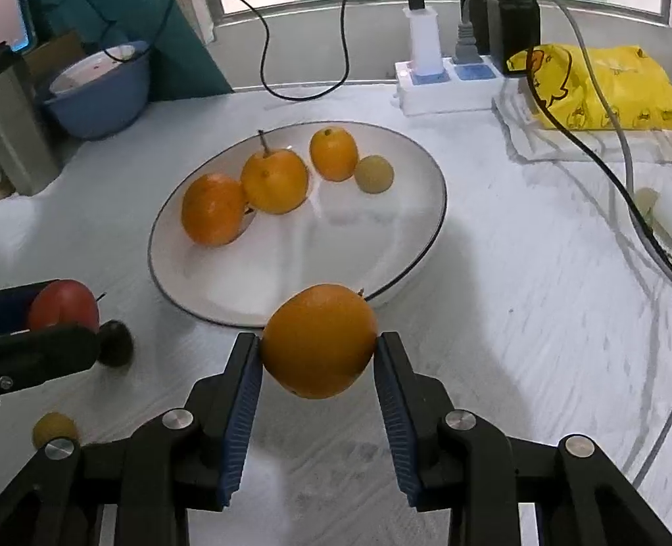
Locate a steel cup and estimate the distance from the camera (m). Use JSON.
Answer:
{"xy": [10, 130], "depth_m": 0.299}

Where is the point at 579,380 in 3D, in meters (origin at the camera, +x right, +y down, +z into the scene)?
(0.110, 0.051, 0.156)

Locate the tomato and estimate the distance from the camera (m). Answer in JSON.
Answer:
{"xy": [62, 306], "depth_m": 0.128}

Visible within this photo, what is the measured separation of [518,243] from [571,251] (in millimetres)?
33

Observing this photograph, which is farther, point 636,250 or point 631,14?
point 631,14

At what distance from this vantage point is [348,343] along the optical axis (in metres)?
0.114

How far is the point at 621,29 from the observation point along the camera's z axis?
1203 millimetres

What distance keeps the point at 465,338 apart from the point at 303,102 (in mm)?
296

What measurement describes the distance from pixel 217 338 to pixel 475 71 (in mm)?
304

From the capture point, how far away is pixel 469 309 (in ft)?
0.637

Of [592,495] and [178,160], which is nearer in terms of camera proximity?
[592,495]

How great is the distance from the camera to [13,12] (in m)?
0.339

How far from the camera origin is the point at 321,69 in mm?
1754

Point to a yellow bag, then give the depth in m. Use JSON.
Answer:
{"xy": [605, 87], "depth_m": 0.210}

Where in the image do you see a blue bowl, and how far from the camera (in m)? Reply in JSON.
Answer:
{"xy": [99, 89], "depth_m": 0.347}

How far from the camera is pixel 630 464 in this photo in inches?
4.84

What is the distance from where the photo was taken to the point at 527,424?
0.150 meters

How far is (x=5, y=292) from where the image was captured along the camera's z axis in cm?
12.6

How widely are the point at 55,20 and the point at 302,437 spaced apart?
2.145 feet

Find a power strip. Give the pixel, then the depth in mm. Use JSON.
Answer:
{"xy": [446, 87], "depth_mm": 308}

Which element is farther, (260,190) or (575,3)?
(575,3)

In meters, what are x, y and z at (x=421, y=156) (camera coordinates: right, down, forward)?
(0.053, -0.070, 0.236)
